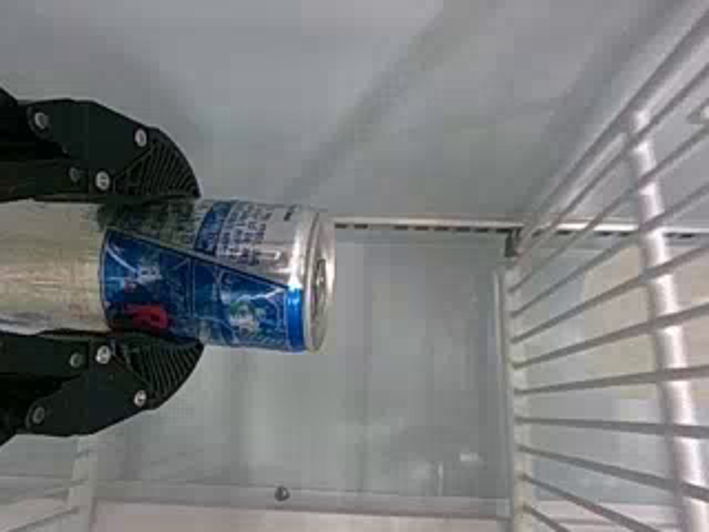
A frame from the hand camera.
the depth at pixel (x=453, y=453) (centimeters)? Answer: about 33 centimeters
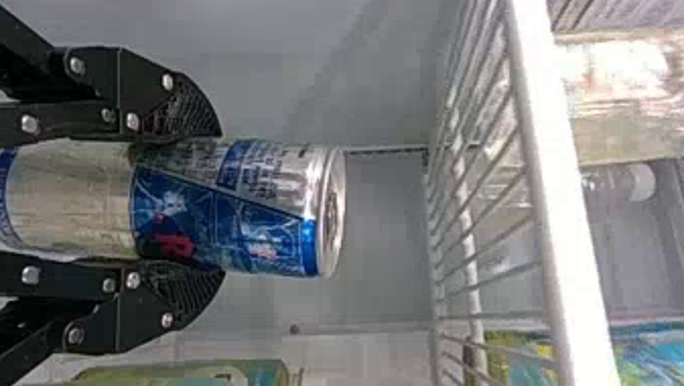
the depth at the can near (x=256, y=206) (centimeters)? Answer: about 16 centimeters
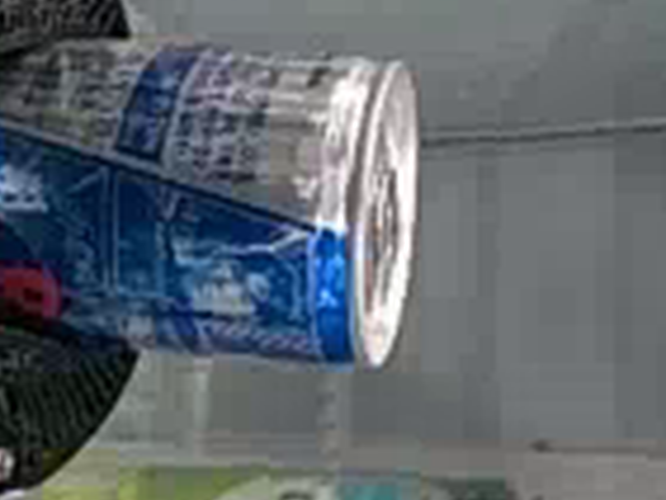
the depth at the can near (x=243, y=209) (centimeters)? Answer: about 16 centimeters
